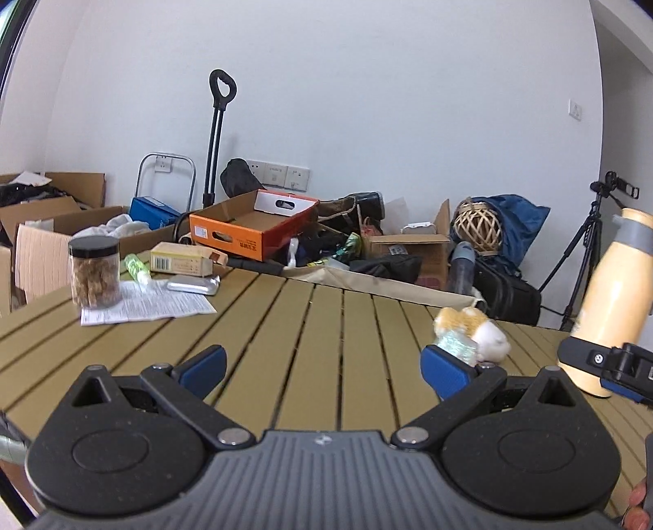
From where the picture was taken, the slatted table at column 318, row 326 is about 18.3 inches away.
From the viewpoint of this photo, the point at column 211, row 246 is 28.8 inches away.
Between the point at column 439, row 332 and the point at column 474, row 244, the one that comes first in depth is the point at column 439, row 332.
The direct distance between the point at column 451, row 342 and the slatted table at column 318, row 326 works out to 7.9 inches.
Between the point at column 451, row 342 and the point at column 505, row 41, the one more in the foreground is the point at column 451, row 342.
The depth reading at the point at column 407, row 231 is 38.8 inches.
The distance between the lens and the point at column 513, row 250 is 37.4 inches.
